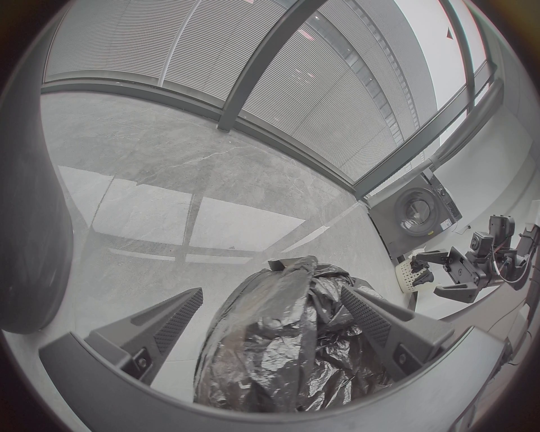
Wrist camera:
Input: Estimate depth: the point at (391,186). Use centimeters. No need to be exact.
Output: Roughly 130 centimeters
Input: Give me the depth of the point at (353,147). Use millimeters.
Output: Roughly 1017 millimeters
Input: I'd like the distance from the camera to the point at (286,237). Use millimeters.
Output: Roughly 490 millimeters
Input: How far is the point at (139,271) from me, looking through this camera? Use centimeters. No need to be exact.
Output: Roughly 21 centimeters
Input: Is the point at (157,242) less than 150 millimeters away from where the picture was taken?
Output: Nope
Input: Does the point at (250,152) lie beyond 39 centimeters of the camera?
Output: Yep
